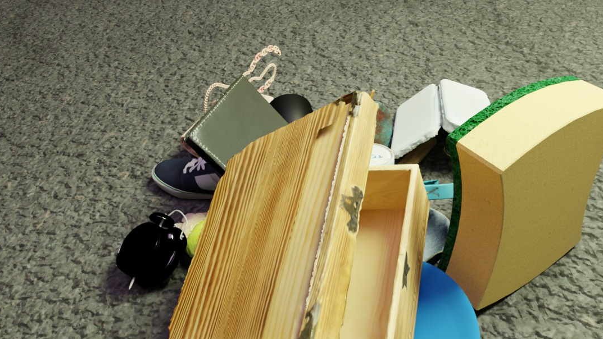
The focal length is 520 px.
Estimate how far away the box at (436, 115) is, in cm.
86.6
